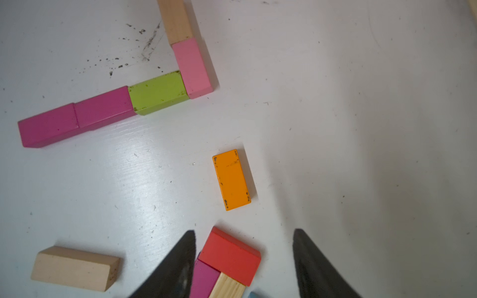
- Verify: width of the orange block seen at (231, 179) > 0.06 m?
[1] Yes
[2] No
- 2
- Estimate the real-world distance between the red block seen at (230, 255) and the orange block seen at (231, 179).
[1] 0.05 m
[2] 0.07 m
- 2
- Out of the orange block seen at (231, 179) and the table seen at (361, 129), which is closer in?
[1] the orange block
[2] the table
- 1
